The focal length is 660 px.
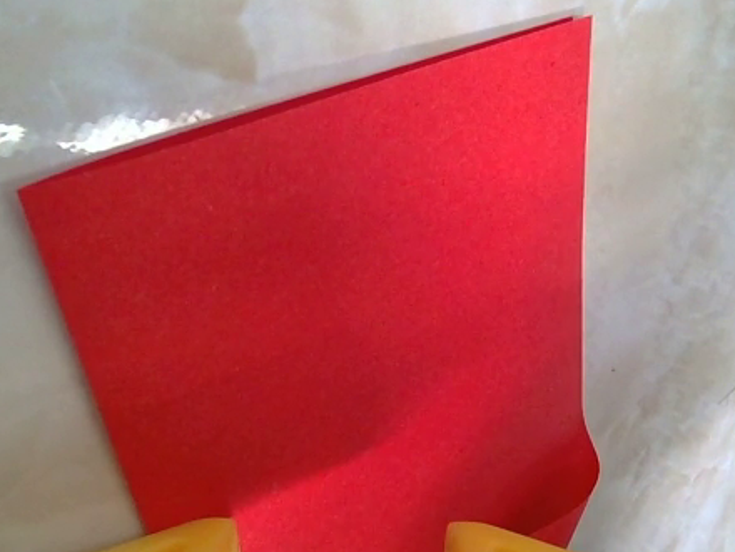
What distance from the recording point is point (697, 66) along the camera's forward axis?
0.146 m

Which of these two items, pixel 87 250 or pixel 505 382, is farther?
pixel 505 382

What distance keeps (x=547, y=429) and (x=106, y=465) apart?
0.095 m

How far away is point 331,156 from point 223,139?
0.052 feet

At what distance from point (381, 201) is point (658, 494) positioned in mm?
150

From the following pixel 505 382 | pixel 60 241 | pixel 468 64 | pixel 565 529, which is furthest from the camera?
pixel 565 529

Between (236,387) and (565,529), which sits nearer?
(236,387)

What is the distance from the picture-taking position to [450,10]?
95mm

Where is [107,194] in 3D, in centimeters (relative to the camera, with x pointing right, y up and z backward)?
(-2.7, 0.8, -6.8)

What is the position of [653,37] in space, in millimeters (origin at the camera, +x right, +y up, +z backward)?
(55, 46, -132)

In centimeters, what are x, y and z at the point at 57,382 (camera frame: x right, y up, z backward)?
(-3.4, -1.2, -7.0)

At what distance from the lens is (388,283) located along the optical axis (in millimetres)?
98

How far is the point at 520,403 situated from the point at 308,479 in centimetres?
5.2

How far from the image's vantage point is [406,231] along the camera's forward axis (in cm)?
9.8

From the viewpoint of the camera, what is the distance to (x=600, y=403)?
15.5cm

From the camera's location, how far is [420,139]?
9.5 centimetres

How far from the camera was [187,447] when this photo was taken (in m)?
0.082

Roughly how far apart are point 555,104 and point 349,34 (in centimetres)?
4.5

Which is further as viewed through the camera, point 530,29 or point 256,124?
point 530,29

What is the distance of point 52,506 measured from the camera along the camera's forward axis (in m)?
0.073

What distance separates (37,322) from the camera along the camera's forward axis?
0.067 m

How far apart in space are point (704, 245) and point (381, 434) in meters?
0.110

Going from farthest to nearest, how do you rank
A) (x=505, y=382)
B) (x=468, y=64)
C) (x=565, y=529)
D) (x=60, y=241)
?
(x=565, y=529), (x=505, y=382), (x=468, y=64), (x=60, y=241)
